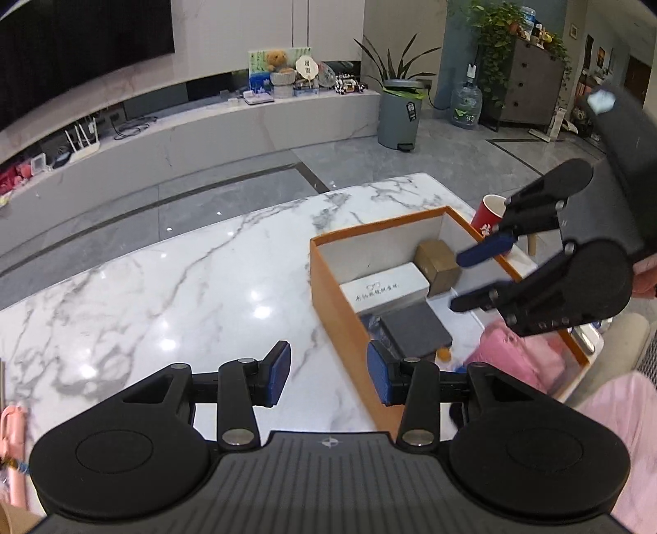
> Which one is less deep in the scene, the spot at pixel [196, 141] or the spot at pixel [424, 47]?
The nearer one is the spot at pixel [196, 141].
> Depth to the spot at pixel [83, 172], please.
Roughly 1.09 m from the viewpoint.
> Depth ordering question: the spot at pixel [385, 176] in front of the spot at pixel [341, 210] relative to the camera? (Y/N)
N
